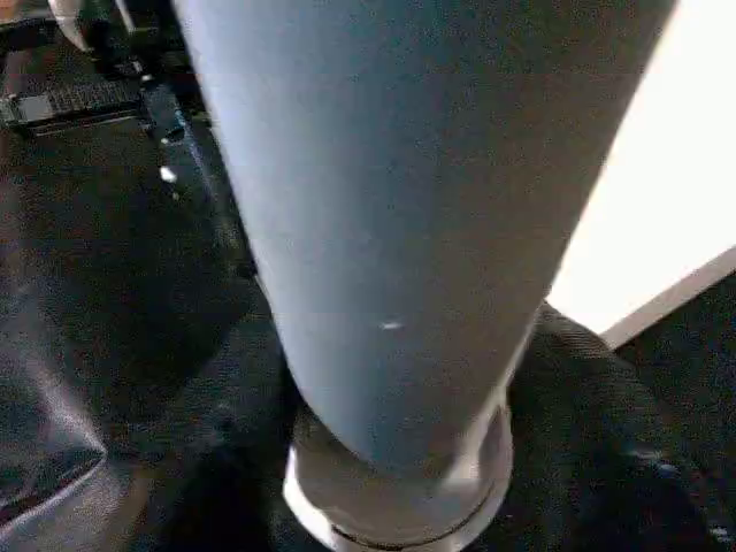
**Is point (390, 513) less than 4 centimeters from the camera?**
no

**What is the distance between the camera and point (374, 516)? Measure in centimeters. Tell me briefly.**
Maybe 9.4 centimeters.

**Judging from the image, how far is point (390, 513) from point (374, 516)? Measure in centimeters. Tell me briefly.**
0.4 centimeters

